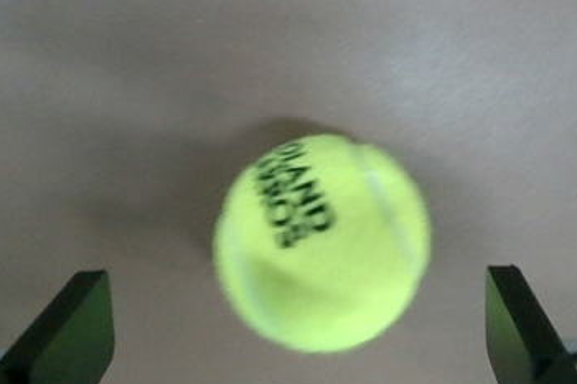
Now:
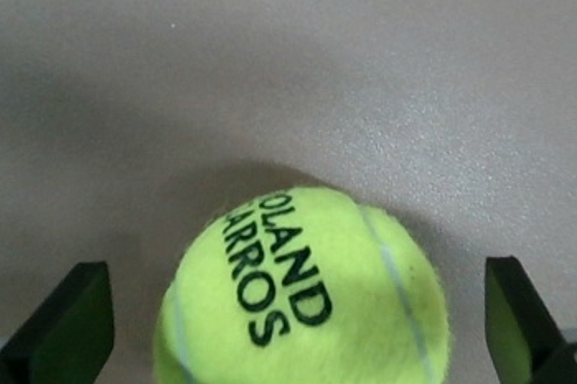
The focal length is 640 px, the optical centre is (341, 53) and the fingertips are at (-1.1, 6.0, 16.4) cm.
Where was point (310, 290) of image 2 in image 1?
[319, 208]
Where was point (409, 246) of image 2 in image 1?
[394, 169]
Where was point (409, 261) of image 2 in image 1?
[390, 181]
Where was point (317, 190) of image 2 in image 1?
[322, 136]
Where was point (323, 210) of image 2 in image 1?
[327, 151]
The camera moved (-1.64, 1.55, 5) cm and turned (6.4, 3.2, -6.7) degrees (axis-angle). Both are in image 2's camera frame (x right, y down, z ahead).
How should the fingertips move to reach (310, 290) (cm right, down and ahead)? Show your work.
In image 1: (319, 208)
Lens distortion: small
Corrected for the turn = (319, 208) rotated by (-6.4, -3.2, 6.7) degrees = (259, 281)
Parallax in x = 259 - 310 = -51 px
Pixels from centre = 259 - 341 = -82 px
Depth = (focal length × move right - pixels from centre × move ahead) / parallax = (640 × (-1.64) - (-82) × 5) / (-51) = (-1049.6 - (-410)) / (-51) = -639.6 / (-51) = 12.5 cm
Right of the camera = (x - centre x) × depth / focal length = (310 - 341) × 12.5 / 640 = -0.6 cm
Down from the camera = (y - centre y) × depth / focal length = (290 - 53) × 12.5 / 640 = 4.6 cm
From the fingertips = (right, down, depth) - fingertips = (-0.6, 4.6, 12.5) - (-1.1, 6.0, 16.4) = (0.5, -1.4, -3.9) cm
Is that point where the fingertips would close? maybe
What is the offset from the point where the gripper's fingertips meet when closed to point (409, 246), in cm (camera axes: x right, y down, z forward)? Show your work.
In image 1: (394, 169)
Lens distortion: small
Corrected for the turn = (394, 169) rotated by (-6.4, -3.2, 6.7) degrees = (341, 248)
Parallax in x = 341 - 409 = -68 px
Pixels from centre = 341 - 341 = 0 px
Depth = (focal length × move right - pixels from centre × move ahead) / parallax = (640 × (-1.64) - 0 × 5) / (-68) = (-1049.6 - 0) / (-68) = -1049.6 / (-68) = 15.4 cm
Right of the camera = (x - centre x) × depth / focal length = (409 - 341) × 15.4 / 640 = 1.6 cm
Down from the camera = (y - centre y) × depth / focal length = (246 - 53) × 15.4 / 640 = 4.6 cm
From the fingertips = (right, down, depth) - fingertips = (1.6, 4.6, 15.4) - (-1.1, 6.0, 16.4) = (2.7, -1.4, -1.0) cm
Is that point where the fingertips would close? maybe
